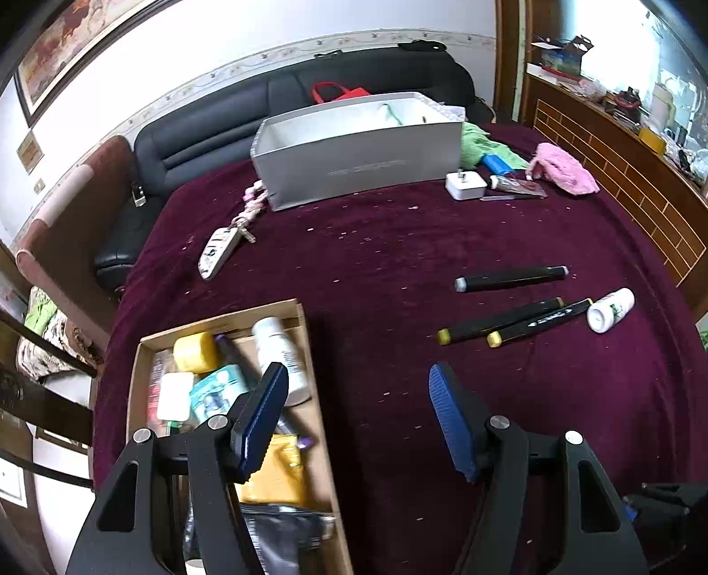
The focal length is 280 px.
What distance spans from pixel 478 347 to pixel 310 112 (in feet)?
1.514

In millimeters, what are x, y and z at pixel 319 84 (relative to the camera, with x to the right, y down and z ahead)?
(-155, -919, 990)

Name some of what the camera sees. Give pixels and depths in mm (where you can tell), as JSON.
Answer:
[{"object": "cardboard tray", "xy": [308, 410]}, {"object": "desk", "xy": [400, 246], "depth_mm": 313}, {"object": "small white bottle", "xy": [611, 310]}]

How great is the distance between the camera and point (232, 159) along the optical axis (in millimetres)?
1123

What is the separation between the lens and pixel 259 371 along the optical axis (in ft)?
0.784

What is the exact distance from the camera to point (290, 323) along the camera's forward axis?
0.258 metres

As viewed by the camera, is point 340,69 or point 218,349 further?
point 340,69

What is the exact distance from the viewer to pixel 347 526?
0.154 m

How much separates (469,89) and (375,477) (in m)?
1.650

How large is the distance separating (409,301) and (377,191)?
0.185 m

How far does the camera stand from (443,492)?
0.161 meters

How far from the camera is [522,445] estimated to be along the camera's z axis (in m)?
0.057

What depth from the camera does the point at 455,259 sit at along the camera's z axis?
0.958 feet

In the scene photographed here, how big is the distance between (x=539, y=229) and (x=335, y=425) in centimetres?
34.6

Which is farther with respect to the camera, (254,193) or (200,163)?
(200,163)

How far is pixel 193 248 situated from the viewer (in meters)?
0.362

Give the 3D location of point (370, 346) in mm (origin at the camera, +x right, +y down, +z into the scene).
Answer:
(15, 54, 246)
